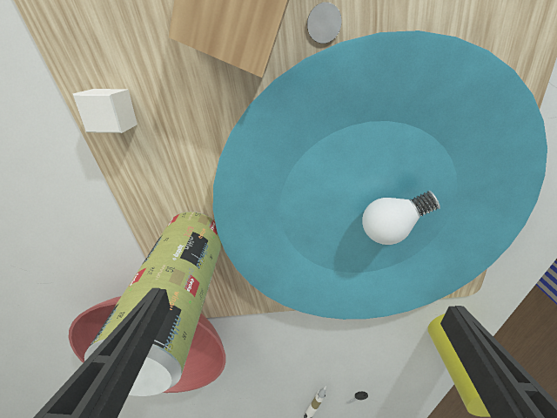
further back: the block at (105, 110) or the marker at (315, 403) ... the marker
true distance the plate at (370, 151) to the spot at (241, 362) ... 33.4 cm
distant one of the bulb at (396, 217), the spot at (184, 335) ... the bulb at (396, 217)
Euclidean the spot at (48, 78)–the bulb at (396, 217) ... 27.7 cm
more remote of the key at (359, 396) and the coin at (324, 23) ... the key
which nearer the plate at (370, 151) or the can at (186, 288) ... the can
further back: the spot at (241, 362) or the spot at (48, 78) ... the spot at (241, 362)
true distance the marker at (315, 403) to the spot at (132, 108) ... 46.0 cm
